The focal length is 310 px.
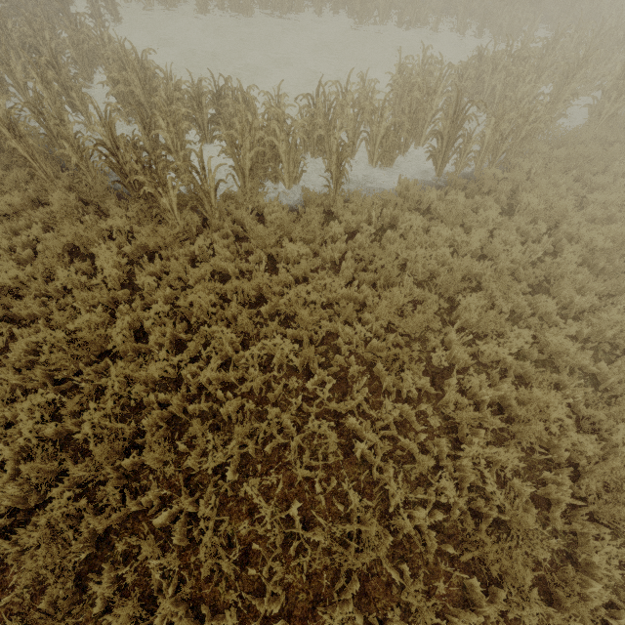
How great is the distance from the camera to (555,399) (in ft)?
14.6

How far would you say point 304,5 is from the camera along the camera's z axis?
16.1 metres

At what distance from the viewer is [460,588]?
3801 millimetres

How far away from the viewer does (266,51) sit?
545 inches

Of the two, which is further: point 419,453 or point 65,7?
point 65,7

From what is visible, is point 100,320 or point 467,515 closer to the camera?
point 467,515

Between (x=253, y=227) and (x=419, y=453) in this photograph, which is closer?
(x=419, y=453)

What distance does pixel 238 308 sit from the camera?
5.62 metres

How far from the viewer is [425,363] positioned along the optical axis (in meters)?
5.21

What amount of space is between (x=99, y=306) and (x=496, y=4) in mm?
19526

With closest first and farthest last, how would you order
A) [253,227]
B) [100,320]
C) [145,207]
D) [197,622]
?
1. [197,622]
2. [100,320]
3. [253,227]
4. [145,207]

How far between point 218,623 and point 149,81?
11.2 m

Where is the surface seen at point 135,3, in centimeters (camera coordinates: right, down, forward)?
(-934, -1629, 1647)

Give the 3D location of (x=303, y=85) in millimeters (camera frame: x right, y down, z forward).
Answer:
(-362, -8861, 12195)

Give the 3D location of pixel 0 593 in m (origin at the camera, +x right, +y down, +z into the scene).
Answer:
(-3.68, 3.31, 3.69)

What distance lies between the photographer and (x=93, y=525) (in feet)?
13.0

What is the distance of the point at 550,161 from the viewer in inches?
341

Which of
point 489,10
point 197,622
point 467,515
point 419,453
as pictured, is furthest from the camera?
point 489,10

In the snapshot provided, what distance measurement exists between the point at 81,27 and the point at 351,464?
15.3m

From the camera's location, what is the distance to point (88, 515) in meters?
3.81

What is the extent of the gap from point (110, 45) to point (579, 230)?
14.0 meters

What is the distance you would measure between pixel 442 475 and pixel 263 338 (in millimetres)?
3366

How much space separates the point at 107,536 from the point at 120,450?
1.01 m
